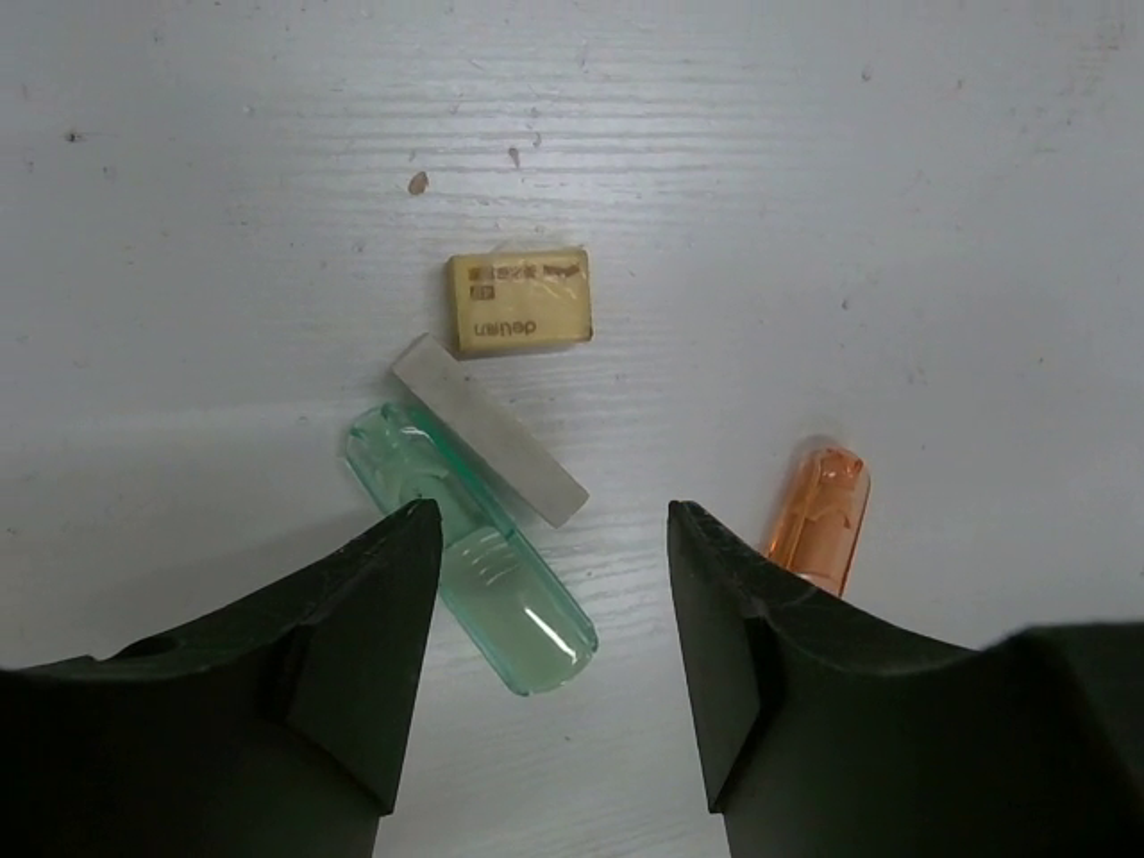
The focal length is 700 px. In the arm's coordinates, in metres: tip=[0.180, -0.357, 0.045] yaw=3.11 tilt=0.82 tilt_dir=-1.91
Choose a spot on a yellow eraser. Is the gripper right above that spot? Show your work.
Yellow eraser: pixel (519, 301)
Going straight down, the gripper lands at: (531, 500)
Error right in the image ≈ 0.000 m
Error up in the image ≈ 0.047 m
Image right, in the arm's axes = (cos(yaw), sin(yaw)) = (cos(3.11), sin(3.11)) = (-1.000, 0.032)
Image up, in the arm's axes = (-sin(yaw), cos(yaw)) = (-0.032, -1.000)
Move = error right × image right + error up × image up = 0.000 × (-1.000, 0.032) + 0.047 × (-0.032, -1.000) = (-0.002, -0.047) m
Target = tip + move = (0.180, -0.357) + (-0.002, -0.047) = (0.178, -0.404) m
Length of the move = √((-0.002)² + (-0.047)²) = 0.047 m
Lined up (within 0.02 m)? 0.047 ≥ 0.02, so no
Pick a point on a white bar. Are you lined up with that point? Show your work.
White bar: pixel (494, 433)
Going straight down, the gripper lands at: (531, 500)
Error right in the image ≈ -0.009 m
Error up in the image ≈ 0.017 m
Image right, in the arm's axes = (cos(yaw), sin(yaw)) = (cos(3.11), sin(3.11)) = (-1.000, 0.032)
Image up, in the arm's axes = (-sin(yaw), cos(yaw)) = (-0.032, -1.000)
Move = error right × image right + error up × image up = -0.009 × (-1.000, 0.032) + 0.017 × (-0.032, -1.000) = (0.008, -0.017) m
Target = tip + move = (0.180, -0.357) + (0.008, -0.017) = (0.188, -0.374) m
Length of the move = √(0.008² + (-0.017)²) = 0.019 m
Lined up (within 0.02 m)? 0.019 < 0.02, so yes
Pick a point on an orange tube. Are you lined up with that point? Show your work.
Orange tube: pixel (819, 519)
Going straight down, the gripper lands at: (531, 500)
Error right in the image ≈ 0.086 m
Error up in the image ≈ -0.013 m
Image right, in the arm's axes = (cos(yaw), sin(yaw)) = (cos(3.11), sin(3.11)) = (-1.000, 0.032)
Image up, in the arm's axes = (-sin(yaw), cos(yaw)) = (-0.032, -1.000)
Move = error right × image right + error up × image up = 0.086 × (-1.000, 0.032) + (-0.013) × (-0.032, -1.000) = (-0.086, 0.016) m
Target = tip + move = (0.180, -0.357) + (-0.086, 0.016) = (0.094, -0.341) m
Length of the move = √((-0.086)² + 0.016²) = 0.087 m
Lined up (within 0.02 m)? 0.087 ≥ 0.02, so no
